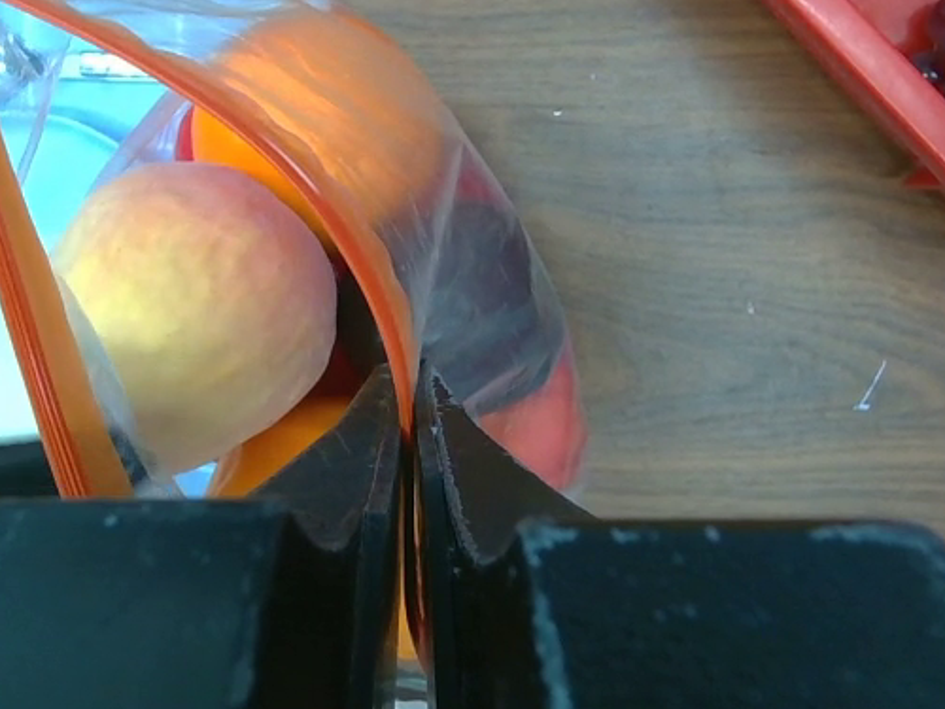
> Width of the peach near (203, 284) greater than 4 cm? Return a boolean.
True
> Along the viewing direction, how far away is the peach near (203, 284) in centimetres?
The peach near (203, 284) sits about 16.8 cm away.
